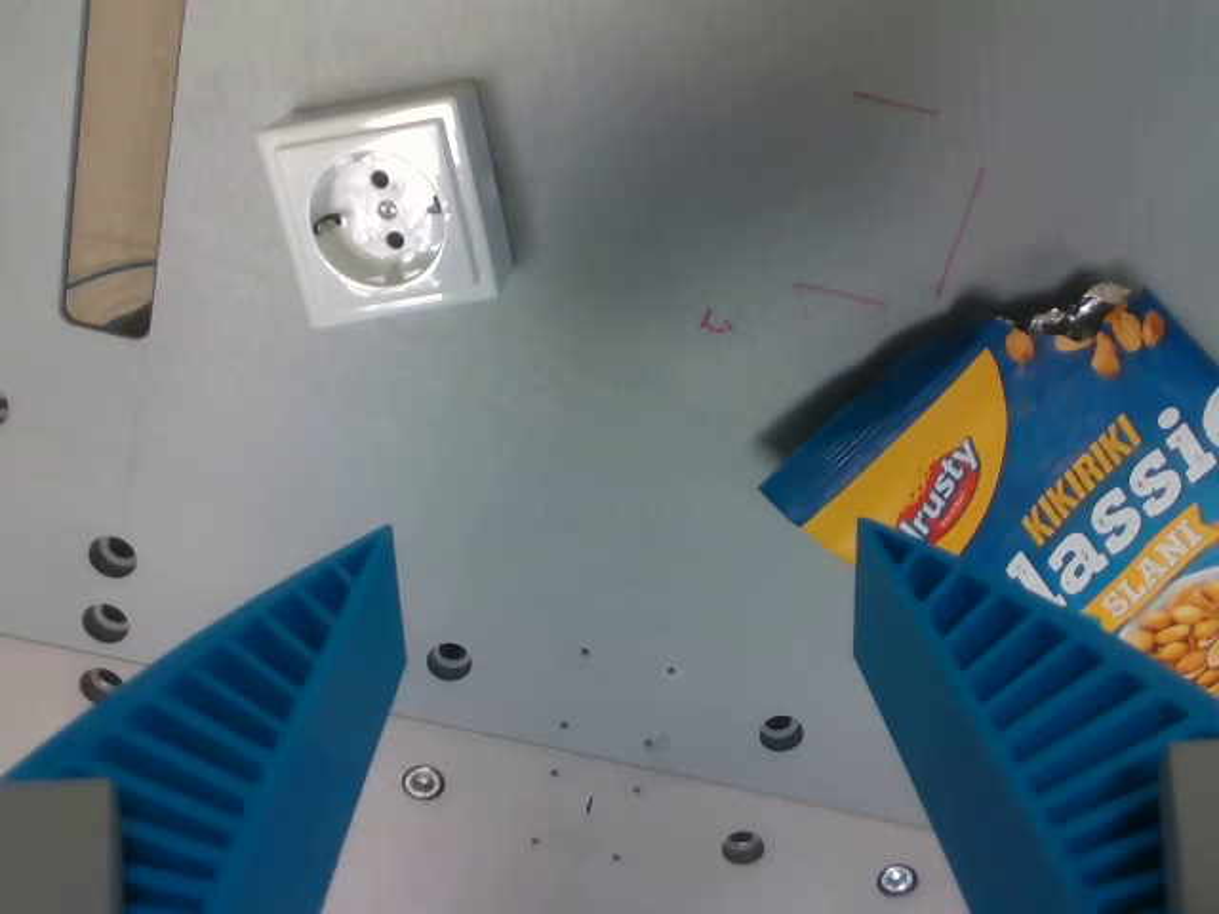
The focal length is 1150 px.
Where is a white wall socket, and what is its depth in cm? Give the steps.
Position in the image: (387, 195)
Edge pixels: (282, 226), (495, 187)
Apparent span = √((495 − 282)² + (226 − 187)²) = 217 px
True span ≈ 6.8 cm
Depth = focal length × true span / apparent span = 1150 × 6.8 / 217 = 36.0 cm
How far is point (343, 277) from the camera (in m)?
0.368
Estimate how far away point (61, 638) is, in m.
0.467
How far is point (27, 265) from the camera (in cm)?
40.6
